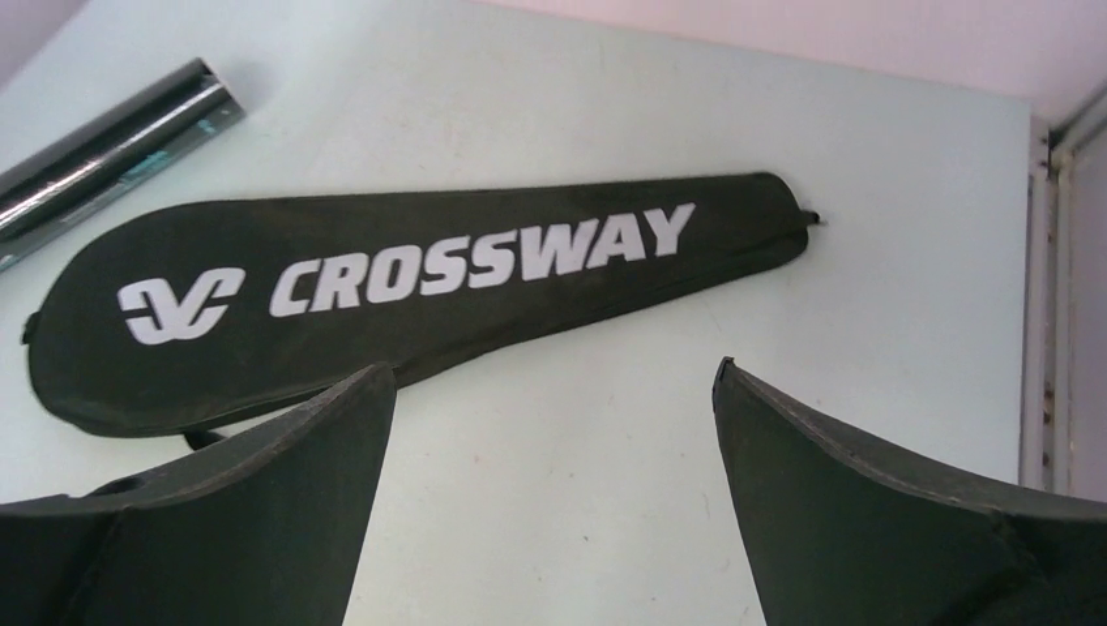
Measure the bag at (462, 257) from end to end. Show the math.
Real size: about 67.9 cm
Endpoints: (29, 353), (787, 186)
Apparent size = sqrt((787 - 29)^2 + (353 - 186)^2) = 776 px
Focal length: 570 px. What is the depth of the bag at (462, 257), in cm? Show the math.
Depth = focal length * real size / apparent size = 570 * 67.9 / 776 = 49.9 cm
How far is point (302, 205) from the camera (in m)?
0.542
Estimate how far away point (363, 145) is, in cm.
58.6
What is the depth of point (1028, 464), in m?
0.410
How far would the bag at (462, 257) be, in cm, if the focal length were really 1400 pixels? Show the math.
Depth = focal length * real size / apparent size = 1400 * 67.9 / 776 = 122.5 cm
